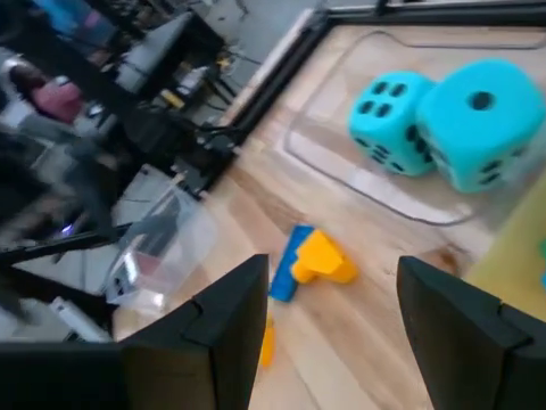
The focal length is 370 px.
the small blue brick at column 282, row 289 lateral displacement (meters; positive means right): -0.03
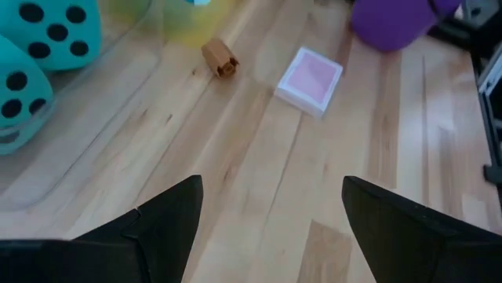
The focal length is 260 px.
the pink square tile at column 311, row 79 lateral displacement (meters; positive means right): +0.07
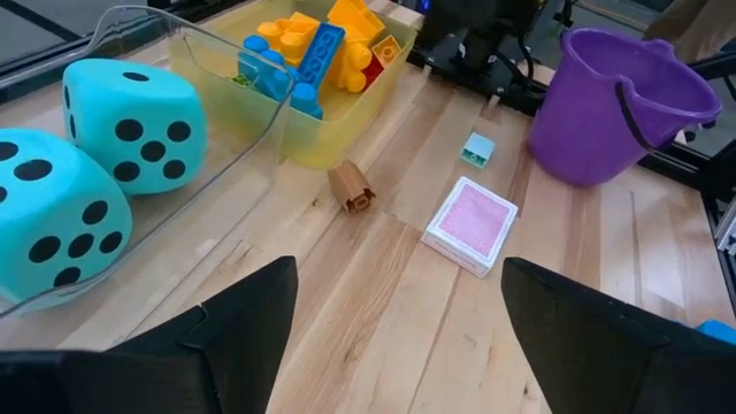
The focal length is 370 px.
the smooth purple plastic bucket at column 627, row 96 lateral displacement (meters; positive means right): +0.22
